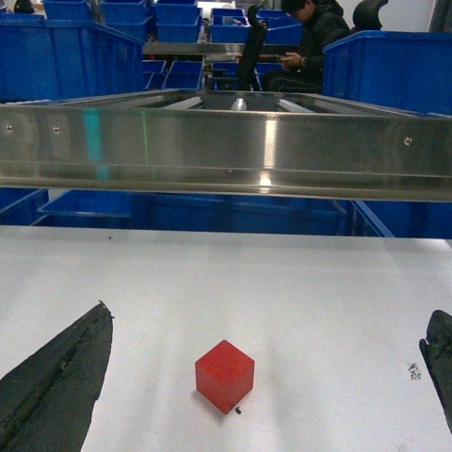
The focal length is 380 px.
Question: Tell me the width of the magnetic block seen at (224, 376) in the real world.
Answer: 4.7 cm.

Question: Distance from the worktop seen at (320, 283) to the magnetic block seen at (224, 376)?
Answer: 19.9 cm.

